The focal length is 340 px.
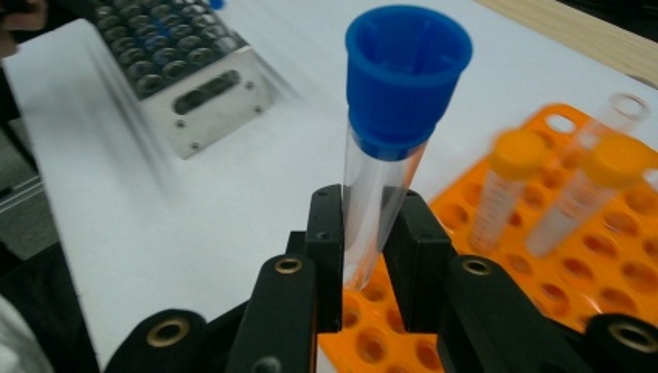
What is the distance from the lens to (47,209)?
1.156m

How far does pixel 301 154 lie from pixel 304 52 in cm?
14.7

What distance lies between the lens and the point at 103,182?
0.318 metres

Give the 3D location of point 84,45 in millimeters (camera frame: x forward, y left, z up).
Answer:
(439, 320, 187)

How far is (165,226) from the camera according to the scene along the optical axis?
0.938 feet

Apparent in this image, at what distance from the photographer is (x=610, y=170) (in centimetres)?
12.8

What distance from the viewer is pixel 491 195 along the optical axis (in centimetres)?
15.7

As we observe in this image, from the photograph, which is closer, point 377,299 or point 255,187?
point 377,299

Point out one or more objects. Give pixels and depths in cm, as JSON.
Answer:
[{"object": "blue cap", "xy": [388, 156], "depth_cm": 5.5}, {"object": "orange rack", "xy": [590, 257], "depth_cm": 19.0}]

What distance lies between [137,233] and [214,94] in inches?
5.41

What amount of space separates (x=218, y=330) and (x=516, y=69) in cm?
37.4

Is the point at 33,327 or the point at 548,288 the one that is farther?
the point at 33,327

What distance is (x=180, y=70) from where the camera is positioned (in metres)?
0.277

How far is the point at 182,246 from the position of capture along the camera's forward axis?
0.900 feet

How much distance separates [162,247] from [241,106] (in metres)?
0.145

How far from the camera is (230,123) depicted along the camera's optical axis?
32.6 centimetres

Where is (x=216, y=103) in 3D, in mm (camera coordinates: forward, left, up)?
(302, 100, 76)
